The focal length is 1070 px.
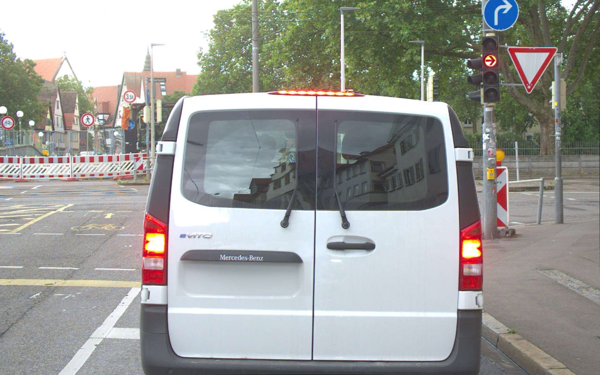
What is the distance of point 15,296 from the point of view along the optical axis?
36.5 feet

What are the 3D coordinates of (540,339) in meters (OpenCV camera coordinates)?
(1.92, 1.23, 8.49)

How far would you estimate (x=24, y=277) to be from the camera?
40.9 feet

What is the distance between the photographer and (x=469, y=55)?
49310 millimetres

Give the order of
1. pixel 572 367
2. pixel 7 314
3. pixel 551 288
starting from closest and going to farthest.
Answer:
pixel 572 367
pixel 7 314
pixel 551 288

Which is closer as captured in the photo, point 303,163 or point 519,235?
point 303,163

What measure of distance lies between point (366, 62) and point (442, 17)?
7.53 metres

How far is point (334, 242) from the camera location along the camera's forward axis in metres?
5.44

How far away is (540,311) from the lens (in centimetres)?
1001

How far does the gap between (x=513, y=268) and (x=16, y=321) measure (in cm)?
667

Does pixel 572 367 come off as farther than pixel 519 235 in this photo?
No

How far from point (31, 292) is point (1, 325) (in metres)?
2.01

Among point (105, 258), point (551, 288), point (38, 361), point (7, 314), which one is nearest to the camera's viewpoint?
point (38, 361)

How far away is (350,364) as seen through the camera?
18.0ft

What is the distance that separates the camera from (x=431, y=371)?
18.0ft

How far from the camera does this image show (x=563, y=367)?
24.6 feet

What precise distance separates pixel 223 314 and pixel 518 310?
206 inches

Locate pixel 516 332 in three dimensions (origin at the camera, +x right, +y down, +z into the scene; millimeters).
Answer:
(1809, 1225, 8877)

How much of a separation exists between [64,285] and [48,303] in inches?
47.6

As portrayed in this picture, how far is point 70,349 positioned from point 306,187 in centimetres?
362

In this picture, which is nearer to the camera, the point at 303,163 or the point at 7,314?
the point at 303,163

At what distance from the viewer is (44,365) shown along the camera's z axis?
25.4 feet

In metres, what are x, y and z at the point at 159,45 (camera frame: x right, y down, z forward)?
(-5.17, -5.13, 40.00)
